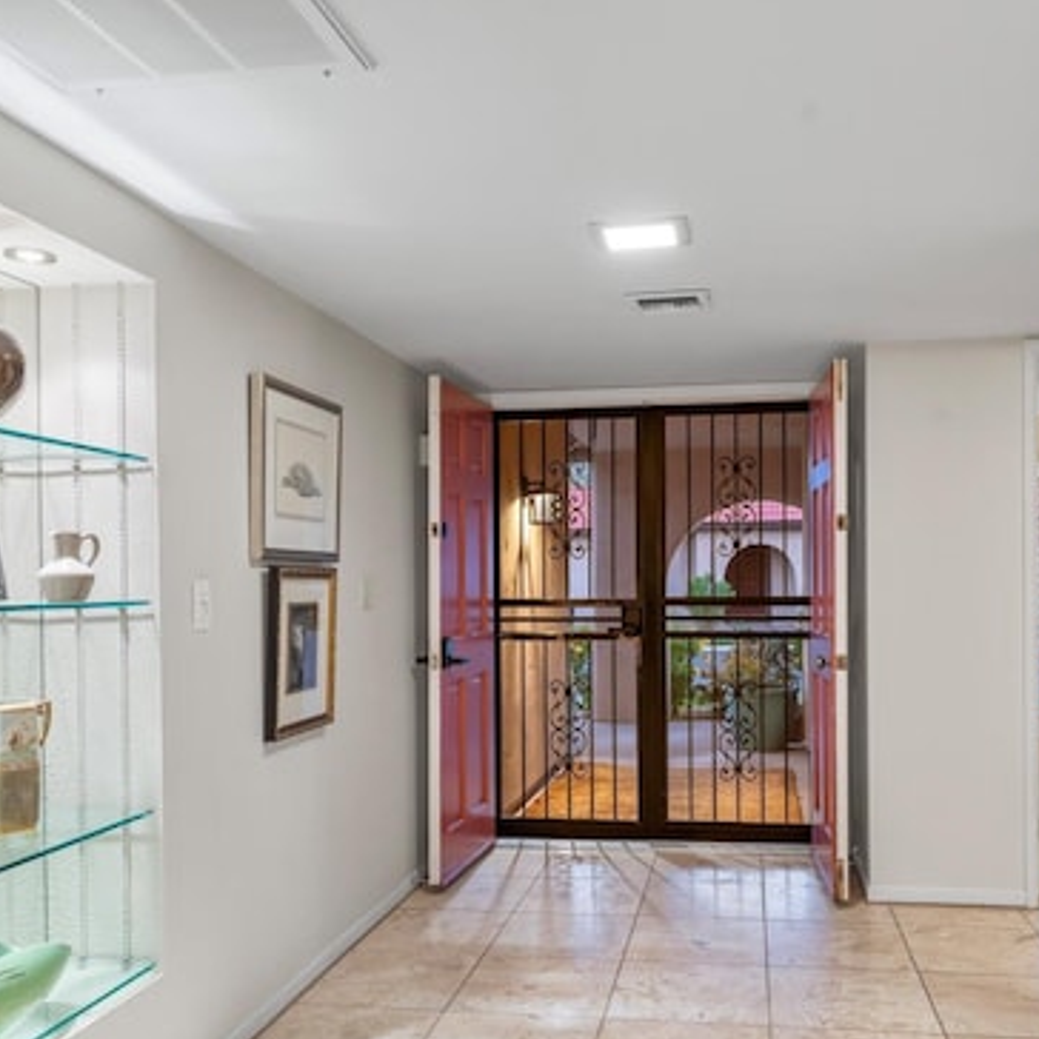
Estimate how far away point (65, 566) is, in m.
2.229
